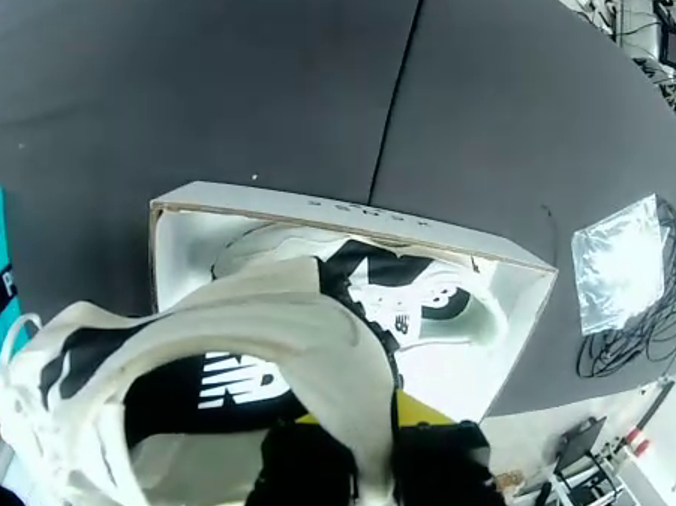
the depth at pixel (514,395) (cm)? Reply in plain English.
Its depth is about 46.8 centimetres.
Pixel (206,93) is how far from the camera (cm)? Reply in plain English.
Close to 28.0 centimetres.
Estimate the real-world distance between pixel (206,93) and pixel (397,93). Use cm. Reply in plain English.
Straight line: 19.9 centimetres.
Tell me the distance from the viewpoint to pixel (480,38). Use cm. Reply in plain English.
Its depth is about 27.3 centimetres.
